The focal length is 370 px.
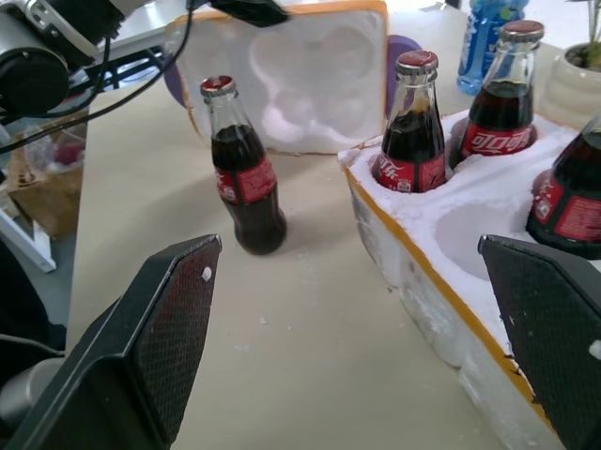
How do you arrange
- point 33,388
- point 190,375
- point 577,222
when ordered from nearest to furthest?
point 190,375 → point 577,222 → point 33,388

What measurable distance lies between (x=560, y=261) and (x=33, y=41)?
358 mm

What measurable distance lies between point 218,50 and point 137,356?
17.02 inches

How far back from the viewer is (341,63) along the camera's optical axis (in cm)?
41.1

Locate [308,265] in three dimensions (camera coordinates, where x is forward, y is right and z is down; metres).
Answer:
(0.380, 0.013, 0.042)

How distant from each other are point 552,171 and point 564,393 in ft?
0.746

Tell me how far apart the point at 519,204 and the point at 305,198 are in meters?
0.242

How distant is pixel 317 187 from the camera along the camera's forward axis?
46.8cm

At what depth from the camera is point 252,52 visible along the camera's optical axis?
0.419 metres

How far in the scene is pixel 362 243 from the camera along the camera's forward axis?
389 millimetres

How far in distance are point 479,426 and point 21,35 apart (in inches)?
17.32

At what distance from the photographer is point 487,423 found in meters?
0.249

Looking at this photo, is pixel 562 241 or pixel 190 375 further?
pixel 562 241

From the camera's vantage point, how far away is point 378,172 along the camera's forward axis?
305 millimetres

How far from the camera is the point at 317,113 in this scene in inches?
18.06

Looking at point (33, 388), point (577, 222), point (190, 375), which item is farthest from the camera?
point (33, 388)

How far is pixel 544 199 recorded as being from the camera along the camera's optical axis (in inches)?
10.01

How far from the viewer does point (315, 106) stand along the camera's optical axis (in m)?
0.452

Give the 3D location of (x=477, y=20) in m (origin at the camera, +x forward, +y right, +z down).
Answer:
(0.519, 0.258, -0.292)

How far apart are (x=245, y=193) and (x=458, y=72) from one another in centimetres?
45.0

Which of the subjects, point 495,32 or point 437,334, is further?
point 495,32

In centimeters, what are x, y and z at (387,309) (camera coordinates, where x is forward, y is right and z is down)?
(33.0, 8.2, 7.6)
